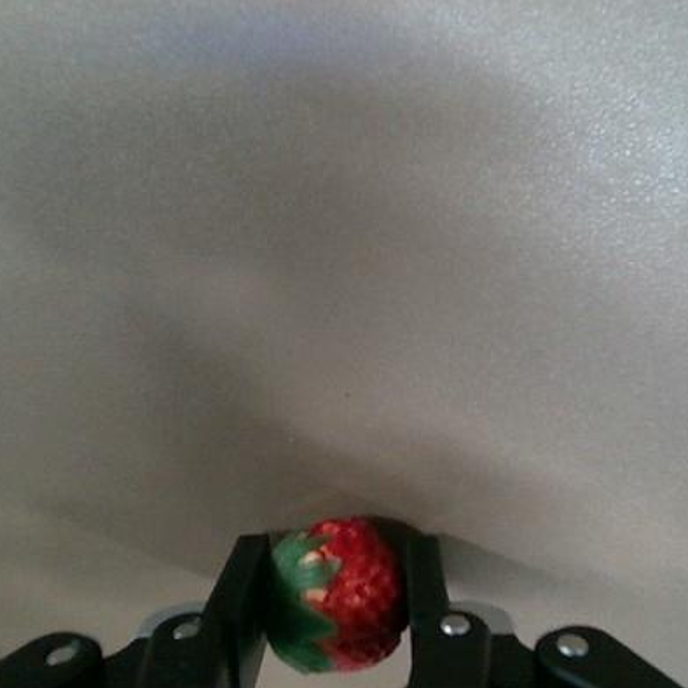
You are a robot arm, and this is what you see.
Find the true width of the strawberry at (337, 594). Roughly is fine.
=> Approx. 27 millimetres
